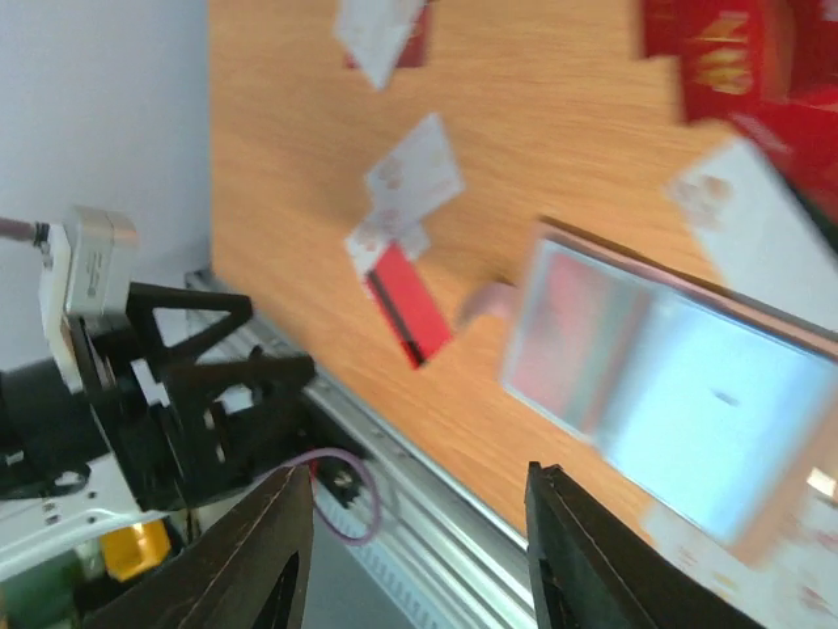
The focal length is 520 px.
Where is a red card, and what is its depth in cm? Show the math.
Position in the image: (411, 313)
Opposite edges: (380, 259), (435, 353)
Apparent size = √((435 - 380)² + (353 - 259)²) = 109 px
Real size ≈ 8.3 cm
Distance from the camera = focal length · real size / apparent size = 520 · 8.3 / 109 = 39.6 cm
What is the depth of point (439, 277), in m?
0.344
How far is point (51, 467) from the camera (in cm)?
23.6
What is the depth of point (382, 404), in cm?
42.1
